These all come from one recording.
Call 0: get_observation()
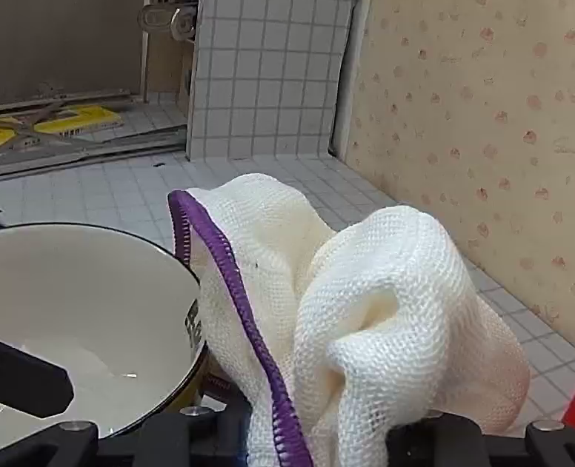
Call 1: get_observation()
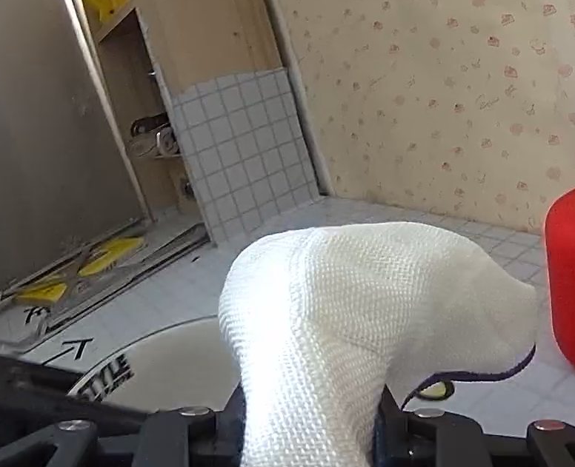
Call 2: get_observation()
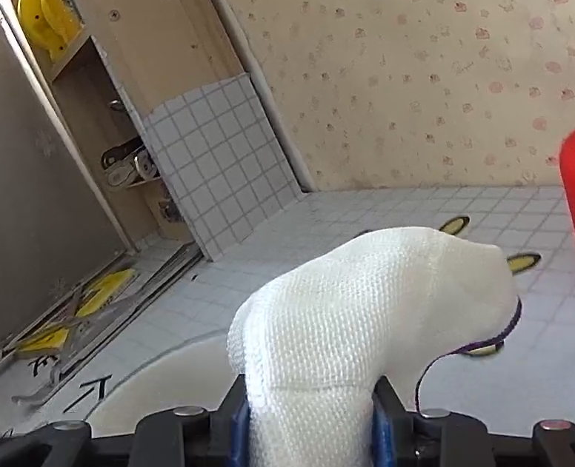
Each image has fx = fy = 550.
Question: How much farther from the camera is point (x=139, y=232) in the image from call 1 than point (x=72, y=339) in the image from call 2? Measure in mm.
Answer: 180 millimetres

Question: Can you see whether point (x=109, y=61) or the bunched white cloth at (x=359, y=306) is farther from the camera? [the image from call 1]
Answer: Point (x=109, y=61)

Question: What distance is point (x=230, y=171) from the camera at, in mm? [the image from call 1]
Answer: 557 millimetres

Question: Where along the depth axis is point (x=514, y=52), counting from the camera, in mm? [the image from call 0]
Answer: 304 millimetres

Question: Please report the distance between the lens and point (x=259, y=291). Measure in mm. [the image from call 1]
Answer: 139 millimetres

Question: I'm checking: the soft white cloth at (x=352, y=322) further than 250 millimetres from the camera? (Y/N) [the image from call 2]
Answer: N

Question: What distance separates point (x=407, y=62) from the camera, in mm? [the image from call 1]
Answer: 424 millimetres

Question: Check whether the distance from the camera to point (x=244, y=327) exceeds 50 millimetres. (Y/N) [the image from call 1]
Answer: Y

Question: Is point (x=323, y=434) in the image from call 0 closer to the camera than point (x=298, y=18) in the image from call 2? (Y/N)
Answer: Y

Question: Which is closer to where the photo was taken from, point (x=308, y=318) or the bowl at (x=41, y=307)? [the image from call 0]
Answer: Point (x=308, y=318)

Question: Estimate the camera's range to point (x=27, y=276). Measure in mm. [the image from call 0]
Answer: 192 millimetres

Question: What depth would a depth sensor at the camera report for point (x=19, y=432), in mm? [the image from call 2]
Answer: 395 millimetres

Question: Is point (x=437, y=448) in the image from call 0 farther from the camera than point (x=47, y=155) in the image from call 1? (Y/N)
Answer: N

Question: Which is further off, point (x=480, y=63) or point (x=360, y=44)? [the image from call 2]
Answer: Point (x=360, y=44)

